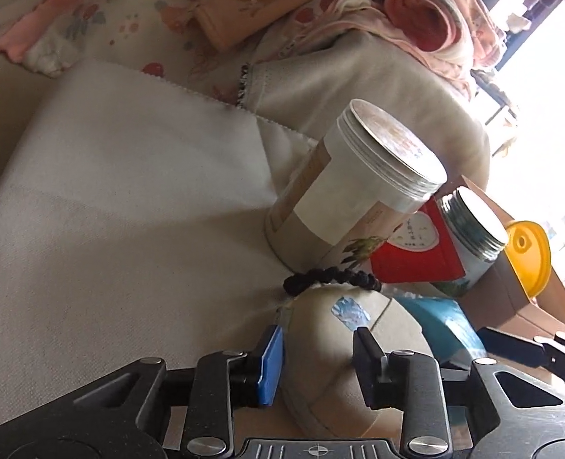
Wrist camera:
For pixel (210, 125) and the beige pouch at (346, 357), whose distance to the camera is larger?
Pixel (210, 125)
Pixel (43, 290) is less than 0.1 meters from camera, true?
Nope
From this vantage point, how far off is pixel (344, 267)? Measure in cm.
23.0 centimeters
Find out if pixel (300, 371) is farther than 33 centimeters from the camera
Nope
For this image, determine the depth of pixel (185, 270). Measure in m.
0.192 meters
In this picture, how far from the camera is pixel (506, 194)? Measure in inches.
85.8 inches
